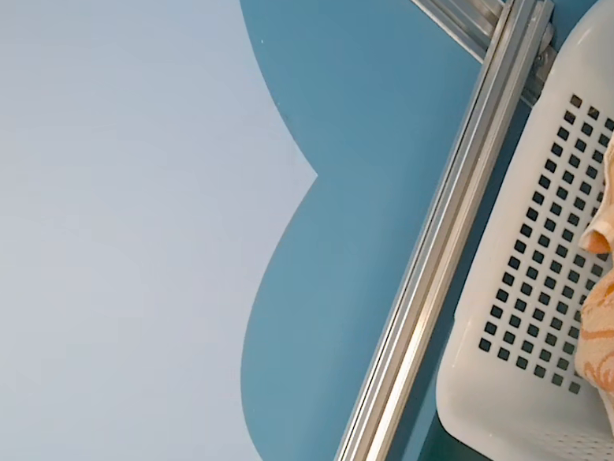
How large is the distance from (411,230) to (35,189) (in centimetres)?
25.0

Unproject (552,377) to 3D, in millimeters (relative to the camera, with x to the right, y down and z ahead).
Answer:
(153, 85, 299)

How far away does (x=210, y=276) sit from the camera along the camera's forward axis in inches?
15.64

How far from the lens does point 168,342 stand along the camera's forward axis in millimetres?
392

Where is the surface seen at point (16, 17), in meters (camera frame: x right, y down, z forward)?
(-0.152, -0.104, 0.366)

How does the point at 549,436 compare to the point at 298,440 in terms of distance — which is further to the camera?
the point at 298,440

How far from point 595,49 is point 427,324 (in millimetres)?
217

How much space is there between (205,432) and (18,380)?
116mm

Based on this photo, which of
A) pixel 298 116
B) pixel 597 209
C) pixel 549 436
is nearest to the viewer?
pixel 549 436

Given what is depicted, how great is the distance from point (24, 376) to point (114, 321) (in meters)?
0.06

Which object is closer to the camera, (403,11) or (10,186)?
(10,186)

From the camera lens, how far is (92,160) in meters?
0.38

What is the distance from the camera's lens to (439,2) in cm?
43.1

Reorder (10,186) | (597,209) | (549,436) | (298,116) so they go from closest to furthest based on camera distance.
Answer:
(549,436)
(597,209)
(10,186)
(298,116)

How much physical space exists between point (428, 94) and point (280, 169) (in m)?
0.14

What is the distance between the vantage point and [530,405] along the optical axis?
289 millimetres

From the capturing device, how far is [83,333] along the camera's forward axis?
1.241 ft

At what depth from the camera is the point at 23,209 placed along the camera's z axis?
369 millimetres

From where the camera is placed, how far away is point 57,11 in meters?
0.37

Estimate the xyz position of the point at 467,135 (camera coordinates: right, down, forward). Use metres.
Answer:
(0.129, -0.069, 0.419)

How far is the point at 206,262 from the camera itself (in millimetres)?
397

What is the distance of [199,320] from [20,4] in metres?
0.19

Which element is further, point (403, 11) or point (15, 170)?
point (403, 11)
